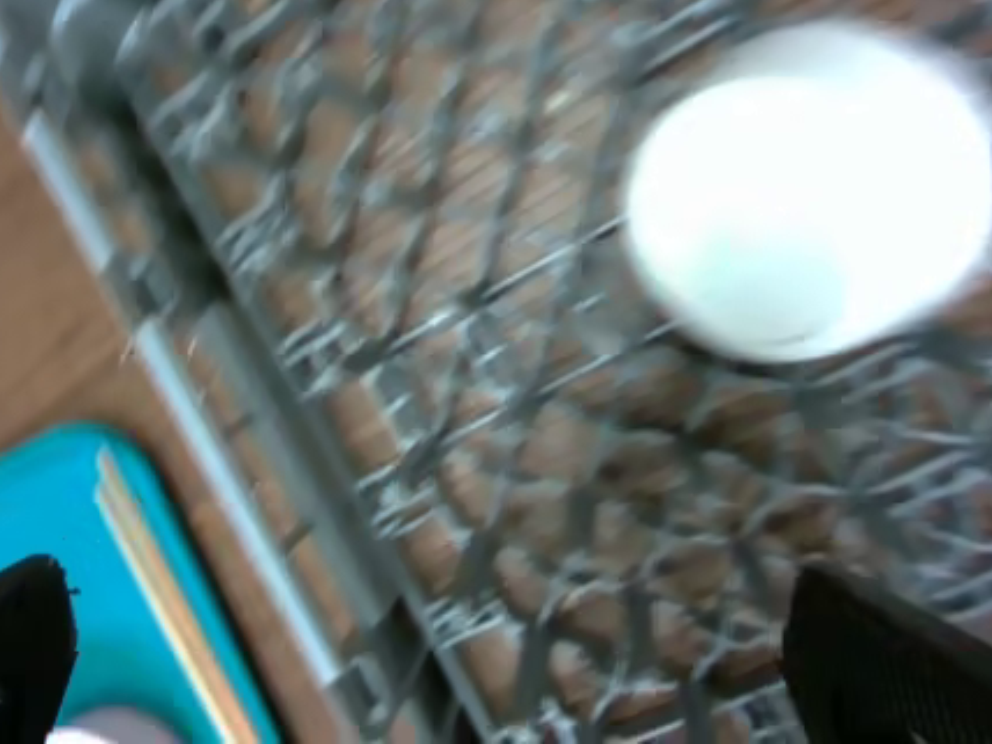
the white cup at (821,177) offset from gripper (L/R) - Right by 4.7 inches.
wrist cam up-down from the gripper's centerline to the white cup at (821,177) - Up by 0.7 inches.
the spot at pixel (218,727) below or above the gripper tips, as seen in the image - Below.
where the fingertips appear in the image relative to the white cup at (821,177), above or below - Below.
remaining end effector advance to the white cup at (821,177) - 6.1 inches.
